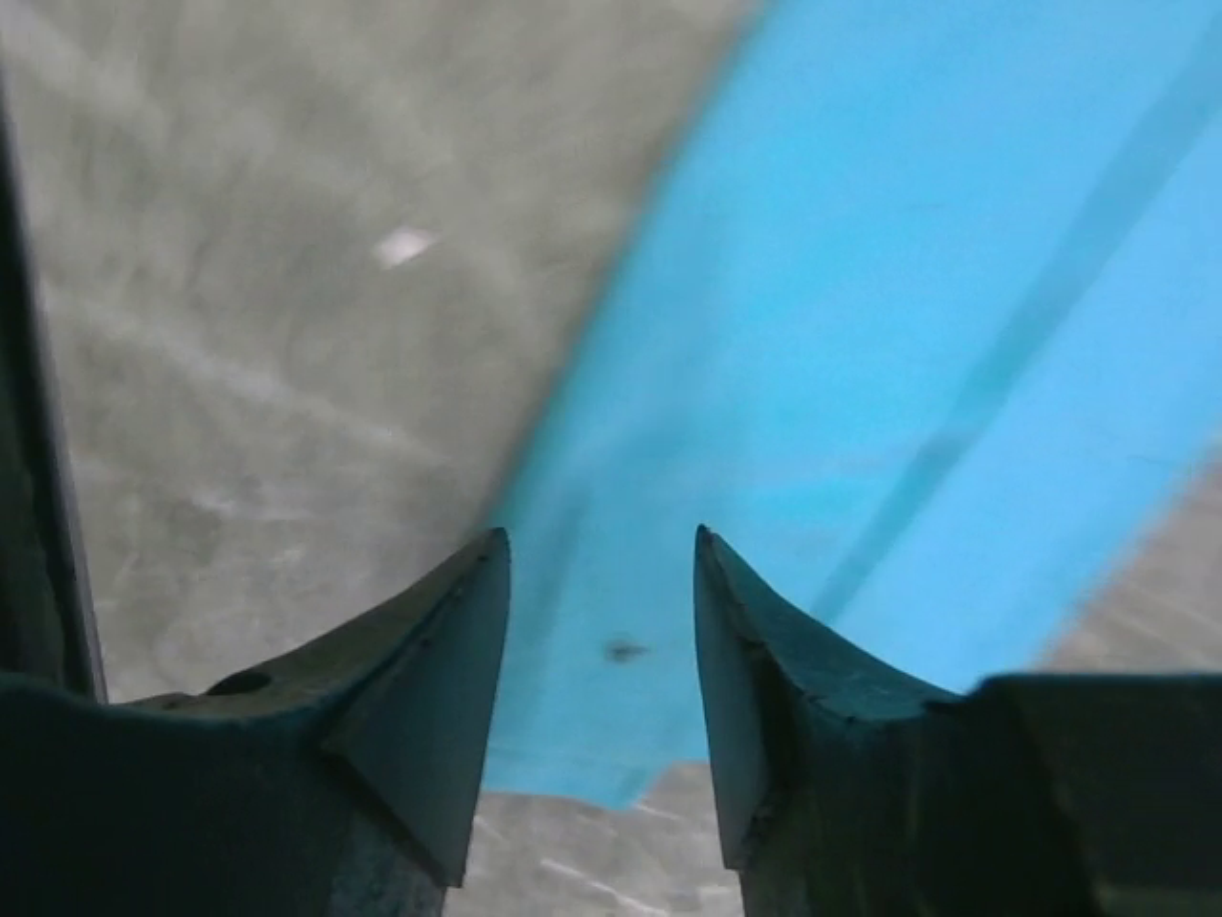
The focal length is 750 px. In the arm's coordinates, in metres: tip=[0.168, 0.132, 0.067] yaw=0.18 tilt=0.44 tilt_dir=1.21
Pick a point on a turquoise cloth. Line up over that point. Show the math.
Turquoise cloth: at (902, 344)
Spot straight below the gripper: (558, 427)
Gap right in the picture: about 0.096 m
Gap up in the picture: about 0.015 m
Picture right, in the arm's axes = (cos(yaw), sin(yaw)) = (cos(0.18), sin(0.18)) = (0.984, 0.179)
Picture up, in the arm's axes = (-sin(yaw), cos(yaw)) = (-0.179, 0.984)
Move = gap right * picture right + gap up * picture up = 0.096 * (0.984, 0.179) + 0.015 * (-0.179, 0.984) = (0.092, 0.032) m
Target = tip + move = (0.168, 0.132) + (0.092, 0.032) = (0.260, 0.164) m
Length of the move = sqrt(0.092^2 + 0.032^2) = 0.097 m
Already lined up (within 0.02 m)? 0.097 >= 0.02, so no
